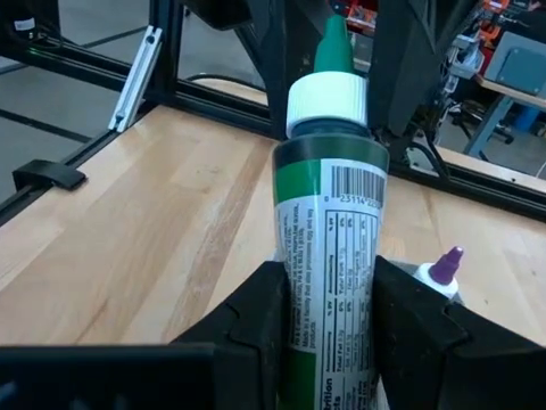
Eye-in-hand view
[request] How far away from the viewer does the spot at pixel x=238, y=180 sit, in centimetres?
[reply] I'd say 45.0 centimetres.
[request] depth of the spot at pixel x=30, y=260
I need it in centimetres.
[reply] Around 29.3 centimetres.
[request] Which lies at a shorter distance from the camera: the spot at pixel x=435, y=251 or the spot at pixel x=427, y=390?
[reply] Pretty sure it's the spot at pixel x=427, y=390.
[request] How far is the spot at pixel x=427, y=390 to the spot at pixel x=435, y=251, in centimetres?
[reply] About 40.2 centimetres.
